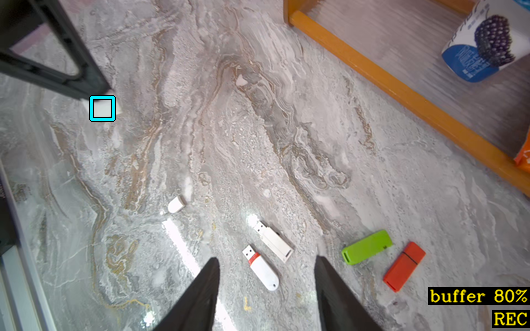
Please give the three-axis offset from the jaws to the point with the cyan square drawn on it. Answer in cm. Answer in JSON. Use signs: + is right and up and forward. {"right_cm": -10.8, "up_cm": 6.3, "forward_cm": 6.1}
